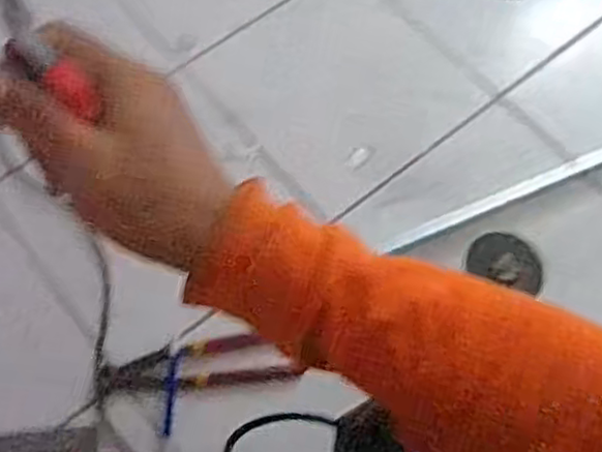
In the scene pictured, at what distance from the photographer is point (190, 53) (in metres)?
0.943

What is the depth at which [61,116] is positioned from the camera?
28.5cm

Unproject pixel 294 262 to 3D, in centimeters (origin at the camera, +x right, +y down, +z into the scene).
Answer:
(-0.3, 1.6, 30.9)

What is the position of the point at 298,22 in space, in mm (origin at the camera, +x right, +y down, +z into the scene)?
(-4, -293, 1021)

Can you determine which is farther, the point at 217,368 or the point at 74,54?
the point at 217,368

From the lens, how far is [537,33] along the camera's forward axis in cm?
101.6

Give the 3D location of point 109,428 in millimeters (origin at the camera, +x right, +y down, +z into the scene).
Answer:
(-200, 211, 728)

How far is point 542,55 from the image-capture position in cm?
99.0

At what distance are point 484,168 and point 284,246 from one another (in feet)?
2.037

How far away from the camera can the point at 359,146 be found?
2.977ft

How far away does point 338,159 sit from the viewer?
2.929 feet

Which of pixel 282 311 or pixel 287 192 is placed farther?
pixel 287 192

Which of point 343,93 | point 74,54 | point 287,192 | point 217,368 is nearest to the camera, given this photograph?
point 74,54

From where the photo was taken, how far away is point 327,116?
93.2cm

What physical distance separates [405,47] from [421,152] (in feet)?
0.667

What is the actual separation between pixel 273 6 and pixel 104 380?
581 millimetres

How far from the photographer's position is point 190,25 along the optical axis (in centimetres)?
96.7

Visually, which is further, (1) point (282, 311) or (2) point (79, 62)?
(1) point (282, 311)

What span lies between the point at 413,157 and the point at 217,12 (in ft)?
1.134

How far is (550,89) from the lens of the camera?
954 millimetres

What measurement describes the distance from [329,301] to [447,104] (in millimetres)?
685

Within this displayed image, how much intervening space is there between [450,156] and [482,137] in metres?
0.052

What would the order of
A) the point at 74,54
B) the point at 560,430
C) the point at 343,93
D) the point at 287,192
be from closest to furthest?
the point at 74,54 < the point at 560,430 < the point at 287,192 < the point at 343,93
